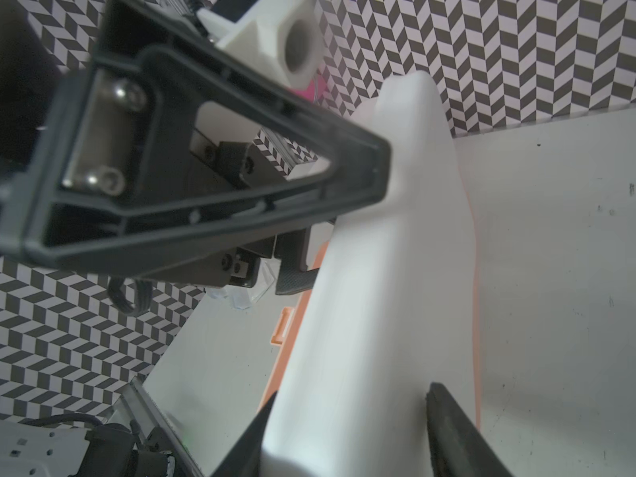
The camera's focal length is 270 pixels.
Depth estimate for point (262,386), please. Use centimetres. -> 42.2 cm from the camera.
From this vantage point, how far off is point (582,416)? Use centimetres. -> It's roughly 21.7 cm from the lens.
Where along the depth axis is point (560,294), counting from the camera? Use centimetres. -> Looks like 28.1 cm.
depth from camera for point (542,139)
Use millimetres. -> 420 mm.
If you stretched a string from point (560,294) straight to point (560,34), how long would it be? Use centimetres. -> Just about 36.4 cm.
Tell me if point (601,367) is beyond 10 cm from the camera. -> Yes.
